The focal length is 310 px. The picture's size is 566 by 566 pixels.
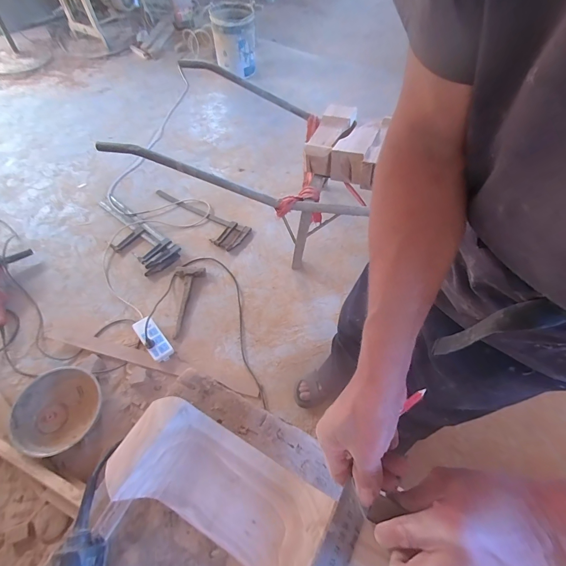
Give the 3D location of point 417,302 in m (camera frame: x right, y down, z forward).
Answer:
(0.131, 0.019, 0.298)

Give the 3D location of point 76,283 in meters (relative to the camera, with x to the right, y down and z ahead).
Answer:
(-0.886, 0.001, 1.307)

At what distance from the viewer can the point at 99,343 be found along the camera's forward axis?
1.179 m

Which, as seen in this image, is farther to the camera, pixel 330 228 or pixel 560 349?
pixel 330 228

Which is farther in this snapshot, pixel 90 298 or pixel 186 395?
pixel 90 298

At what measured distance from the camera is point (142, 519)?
385 mm

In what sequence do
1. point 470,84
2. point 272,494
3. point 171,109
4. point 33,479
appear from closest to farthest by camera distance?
point 470,84, point 272,494, point 33,479, point 171,109

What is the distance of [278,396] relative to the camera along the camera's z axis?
1.114 metres

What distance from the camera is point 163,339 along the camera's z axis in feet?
3.848

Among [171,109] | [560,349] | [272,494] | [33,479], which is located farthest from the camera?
[171,109]

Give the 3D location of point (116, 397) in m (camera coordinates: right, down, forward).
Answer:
(-0.580, 0.400, 1.064)

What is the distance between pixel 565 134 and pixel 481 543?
0.292 meters

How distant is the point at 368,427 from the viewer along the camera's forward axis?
0.280 meters

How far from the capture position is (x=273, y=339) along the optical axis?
1224 mm

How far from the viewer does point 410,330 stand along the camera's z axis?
29.9 centimetres

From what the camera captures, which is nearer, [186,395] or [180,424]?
[180,424]

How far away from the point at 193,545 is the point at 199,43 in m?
2.627

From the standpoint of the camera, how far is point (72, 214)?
4.964 ft

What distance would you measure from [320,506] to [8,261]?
63.33 inches

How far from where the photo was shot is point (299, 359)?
1194 mm

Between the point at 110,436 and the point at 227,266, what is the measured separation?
77.2cm

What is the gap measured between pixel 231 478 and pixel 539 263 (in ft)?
1.158

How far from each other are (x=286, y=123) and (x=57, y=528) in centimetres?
220.4
